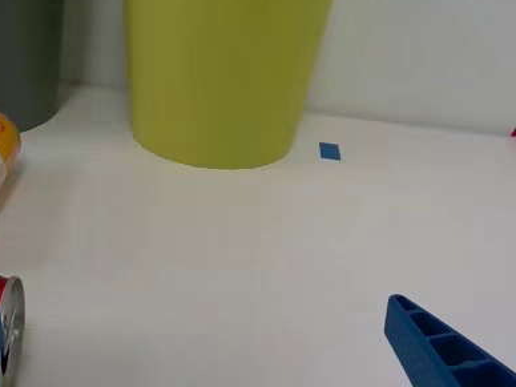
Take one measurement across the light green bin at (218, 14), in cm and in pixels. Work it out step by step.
Actual size ≈ 16.1 cm
Edges: (126, 6), (323, 24)
Apparent size = √((323 - 126)² + (24 - 6)²) = 198 px
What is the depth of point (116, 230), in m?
0.35
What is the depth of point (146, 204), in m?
0.39
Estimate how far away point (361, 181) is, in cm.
45.4
